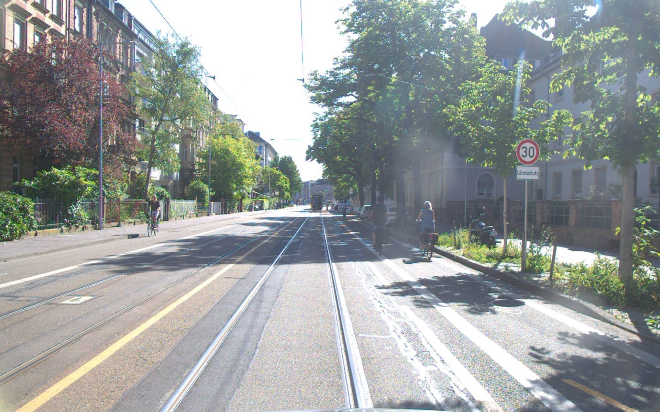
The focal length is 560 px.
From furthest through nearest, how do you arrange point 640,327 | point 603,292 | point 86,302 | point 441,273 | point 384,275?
point 441,273, point 384,275, point 603,292, point 86,302, point 640,327

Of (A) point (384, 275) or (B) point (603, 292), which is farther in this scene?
(A) point (384, 275)

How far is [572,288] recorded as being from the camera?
968 cm

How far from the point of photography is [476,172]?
134ft

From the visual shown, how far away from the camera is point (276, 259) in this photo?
15.5 metres

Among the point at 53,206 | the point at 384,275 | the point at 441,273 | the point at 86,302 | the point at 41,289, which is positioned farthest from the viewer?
the point at 53,206

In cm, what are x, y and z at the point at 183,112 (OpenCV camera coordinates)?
(-1182, -670, 4310)

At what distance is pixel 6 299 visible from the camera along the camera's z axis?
8.54m

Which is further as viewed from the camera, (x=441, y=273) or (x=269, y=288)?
(x=441, y=273)

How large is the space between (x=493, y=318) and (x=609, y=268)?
2.97 meters

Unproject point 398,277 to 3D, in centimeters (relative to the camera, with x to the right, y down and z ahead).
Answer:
(133, 151, 1168)

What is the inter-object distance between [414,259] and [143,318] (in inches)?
401

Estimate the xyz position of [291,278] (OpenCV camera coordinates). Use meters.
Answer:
(-0.90, 1.48, 11.39)

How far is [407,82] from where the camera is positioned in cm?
2828

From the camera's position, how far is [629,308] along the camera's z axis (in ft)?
27.8

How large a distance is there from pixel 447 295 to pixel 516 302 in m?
1.18

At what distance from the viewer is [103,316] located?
24.3 ft

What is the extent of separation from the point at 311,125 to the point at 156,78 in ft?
48.3

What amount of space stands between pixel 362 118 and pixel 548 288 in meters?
27.0

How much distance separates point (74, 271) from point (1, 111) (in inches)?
605

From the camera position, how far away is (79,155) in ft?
87.6

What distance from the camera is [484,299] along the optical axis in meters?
9.59

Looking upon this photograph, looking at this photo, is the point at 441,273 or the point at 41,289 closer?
the point at 41,289
